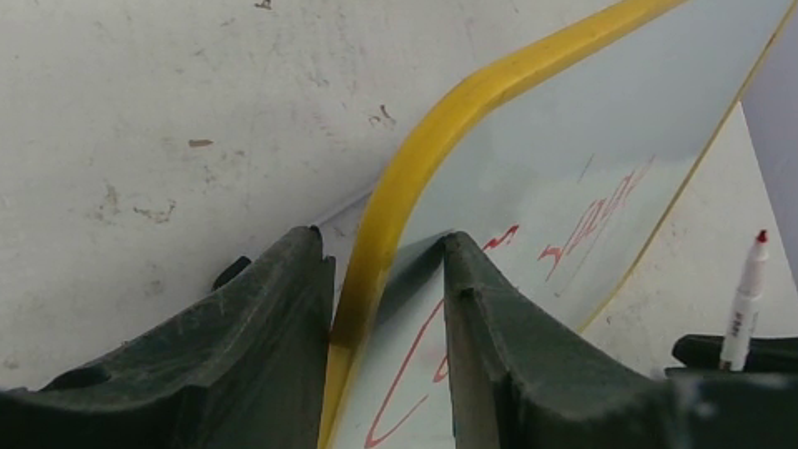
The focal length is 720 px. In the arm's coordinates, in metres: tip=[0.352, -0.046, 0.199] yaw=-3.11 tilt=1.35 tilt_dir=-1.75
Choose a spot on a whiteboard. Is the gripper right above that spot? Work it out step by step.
Whiteboard: at (544, 162)
Going straight down, the gripper lands at: (58, 333)
Offset right in the image ≈ 0.037 m
Offset up in the image ≈ 0.024 m
Image right, in the arm's axes = (cos(yaw), sin(yaw)) = (cos(-3.11), sin(-3.11)) = (-1.000, -0.032)
Image up, in the arm's axes = (-sin(yaw), cos(yaw)) = (0.032, -1.000)
Move = offset right · image right + offset up · image up = 0.037 · (-1.000, -0.032) + 0.024 · (0.032, -1.000) = (-0.036, -0.025) m
Target = tip + move = (0.352, -0.046) + (-0.036, -0.025) = (0.316, -0.071) m
Length of the move = √((-0.036)² + (-0.025)²) = 0.044 m
Lined up (within 0.02 m)? 0.044 ≥ 0.02, so no
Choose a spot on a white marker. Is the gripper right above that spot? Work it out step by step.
White marker: at (740, 335)
Going straight down, the gripper lands at: (58, 333)
Offset right in the image ≈ 0.230 m
Offset up in the image ≈ 0.008 m
Image right, in the arm's axes = (cos(yaw), sin(yaw)) = (cos(-3.11), sin(-3.11)) = (-1.000, -0.032)
Image up, in the arm's axes = (-sin(yaw), cos(yaw)) = (0.032, -1.000)
Move = offset right · image right + offset up · image up = 0.230 · (-1.000, -0.032) + 0.008 · (0.032, -1.000) = (-0.230, -0.015) m
Target = tip + move = (0.352, -0.046) + (-0.230, -0.015) = (0.122, -0.061) m
Length of the move = √((-0.230)² + (-0.015)²) = 0.230 m
Lined up (within 0.02 m)? 0.230 ≥ 0.02, so no
